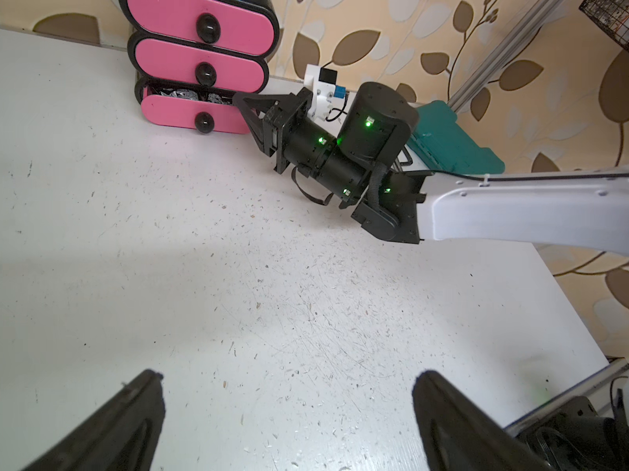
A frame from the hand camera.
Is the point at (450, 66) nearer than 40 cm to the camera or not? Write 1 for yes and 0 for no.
0

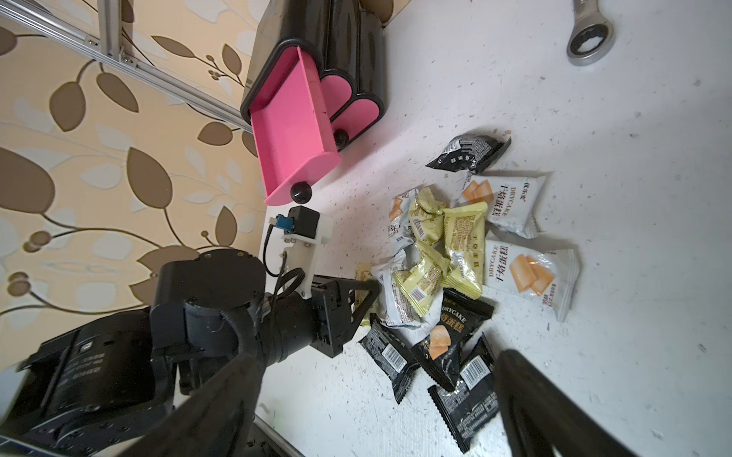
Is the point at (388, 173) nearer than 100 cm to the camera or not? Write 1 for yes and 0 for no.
1

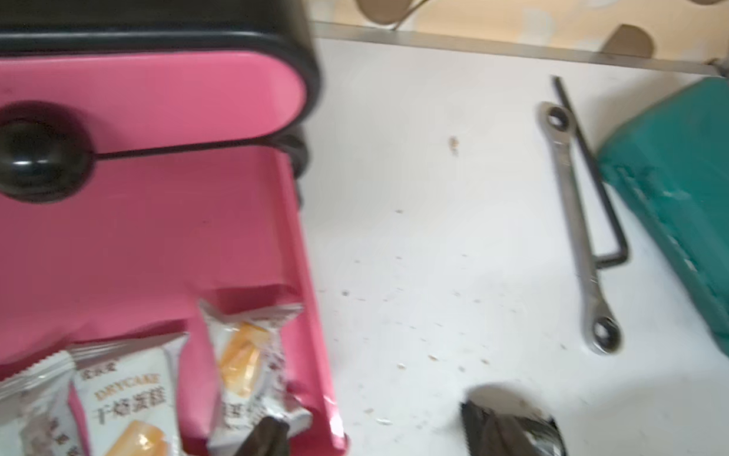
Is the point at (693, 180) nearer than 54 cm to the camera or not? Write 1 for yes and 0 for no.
1

